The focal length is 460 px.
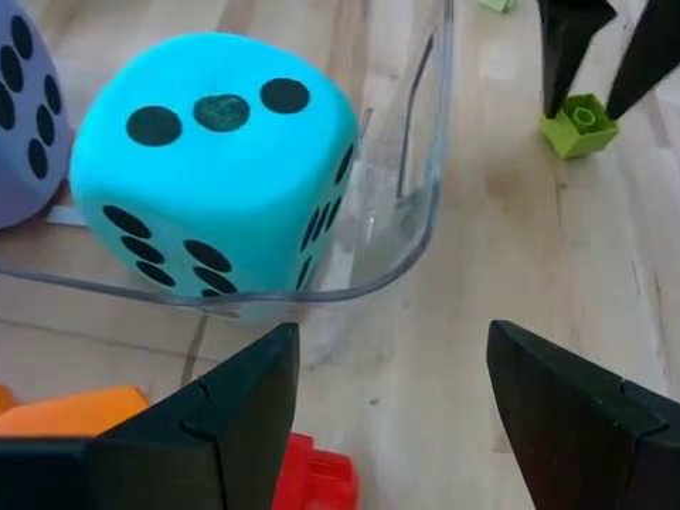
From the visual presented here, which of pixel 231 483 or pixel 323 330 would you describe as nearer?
pixel 231 483

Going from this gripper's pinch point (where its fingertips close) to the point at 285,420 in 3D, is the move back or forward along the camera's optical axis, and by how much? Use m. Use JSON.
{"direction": "back", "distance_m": 0.019}

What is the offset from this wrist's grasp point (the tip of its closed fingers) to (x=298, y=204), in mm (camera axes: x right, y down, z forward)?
(-27, -35, 32)

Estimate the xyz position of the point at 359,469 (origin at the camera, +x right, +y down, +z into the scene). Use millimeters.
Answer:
(8, 85, 180)

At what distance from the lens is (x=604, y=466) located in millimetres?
63

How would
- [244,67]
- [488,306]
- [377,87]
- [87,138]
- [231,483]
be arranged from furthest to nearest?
[377,87], [488,306], [244,67], [87,138], [231,483]

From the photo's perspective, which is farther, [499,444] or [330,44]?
[330,44]

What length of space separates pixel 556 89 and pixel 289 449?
222 millimetres

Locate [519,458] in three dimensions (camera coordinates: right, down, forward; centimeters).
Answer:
(3.6, 4.0, 8.9)

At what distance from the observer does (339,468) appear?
160mm

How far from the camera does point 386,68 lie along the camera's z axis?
0.294 m

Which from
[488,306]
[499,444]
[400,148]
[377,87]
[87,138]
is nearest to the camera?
[87,138]

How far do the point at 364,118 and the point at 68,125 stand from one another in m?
0.158

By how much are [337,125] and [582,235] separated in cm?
17.1

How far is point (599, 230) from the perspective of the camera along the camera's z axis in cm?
25.3

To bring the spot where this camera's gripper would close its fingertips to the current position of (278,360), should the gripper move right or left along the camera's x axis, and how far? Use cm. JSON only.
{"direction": "left", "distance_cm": 2.5}

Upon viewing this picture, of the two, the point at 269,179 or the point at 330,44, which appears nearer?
the point at 269,179

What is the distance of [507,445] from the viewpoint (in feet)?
0.628

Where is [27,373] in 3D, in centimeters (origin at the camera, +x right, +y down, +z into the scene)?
(-12.3, 4.7, 18.4)

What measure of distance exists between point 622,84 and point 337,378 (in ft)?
0.735

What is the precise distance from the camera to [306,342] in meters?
0.203

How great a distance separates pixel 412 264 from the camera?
0.224 meters

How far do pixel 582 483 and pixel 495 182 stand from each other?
0.702 ft

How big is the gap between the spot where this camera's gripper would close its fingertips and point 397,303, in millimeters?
109

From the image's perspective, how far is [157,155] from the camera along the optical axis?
0.138 meters

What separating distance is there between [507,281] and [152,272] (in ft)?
0.545

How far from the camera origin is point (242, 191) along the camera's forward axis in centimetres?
13.7
